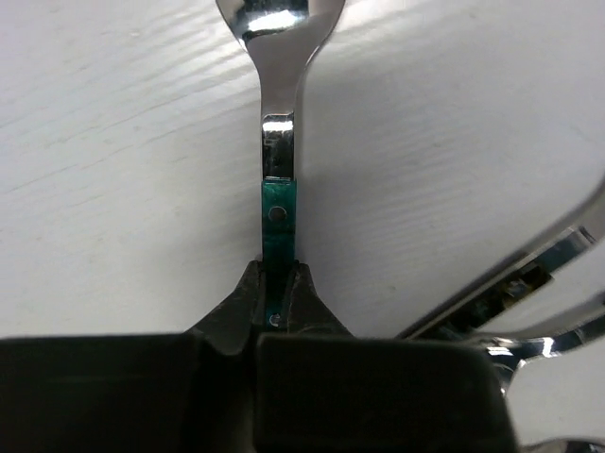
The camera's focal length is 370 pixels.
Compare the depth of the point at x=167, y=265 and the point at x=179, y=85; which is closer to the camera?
point at x=179, y=85
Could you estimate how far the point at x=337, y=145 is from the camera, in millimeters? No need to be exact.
130
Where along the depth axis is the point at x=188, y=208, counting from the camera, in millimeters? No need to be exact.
143
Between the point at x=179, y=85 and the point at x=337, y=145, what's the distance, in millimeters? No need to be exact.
58
